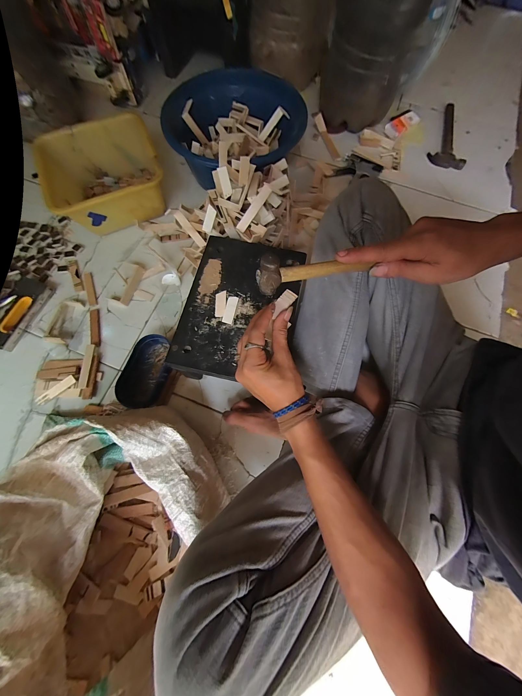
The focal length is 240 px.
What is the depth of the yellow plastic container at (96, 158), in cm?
63.5
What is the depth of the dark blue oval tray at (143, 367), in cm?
52.3
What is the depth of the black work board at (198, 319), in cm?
45.8
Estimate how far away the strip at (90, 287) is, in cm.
61.4
